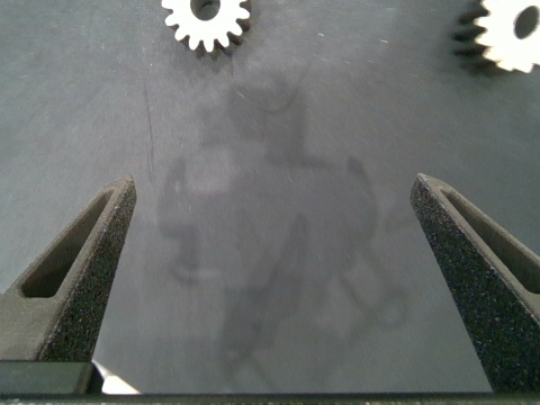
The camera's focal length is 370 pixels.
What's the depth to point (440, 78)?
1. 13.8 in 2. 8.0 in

2.

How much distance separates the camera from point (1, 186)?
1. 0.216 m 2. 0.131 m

1.

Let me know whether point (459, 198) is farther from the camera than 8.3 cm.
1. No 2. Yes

2.

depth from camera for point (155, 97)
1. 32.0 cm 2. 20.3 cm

2.

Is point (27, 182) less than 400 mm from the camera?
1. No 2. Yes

2.

